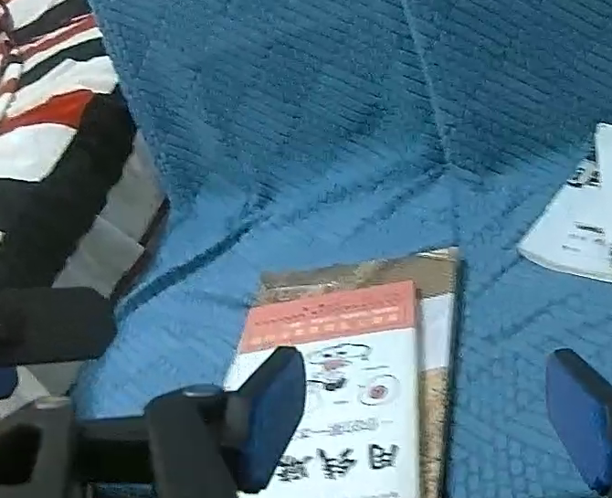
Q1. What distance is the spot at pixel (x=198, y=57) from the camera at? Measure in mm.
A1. 674 millimeters.

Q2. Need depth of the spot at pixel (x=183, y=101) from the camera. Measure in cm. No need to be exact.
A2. 71 centimeters.

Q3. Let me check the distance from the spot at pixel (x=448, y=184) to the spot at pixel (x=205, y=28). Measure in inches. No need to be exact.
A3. 11 inches.

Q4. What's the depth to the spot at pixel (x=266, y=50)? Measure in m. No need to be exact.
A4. 0.65 meters.

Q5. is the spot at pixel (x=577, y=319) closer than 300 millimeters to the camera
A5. No.

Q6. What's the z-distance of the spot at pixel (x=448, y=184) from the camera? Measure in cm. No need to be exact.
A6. 64 centimeters.

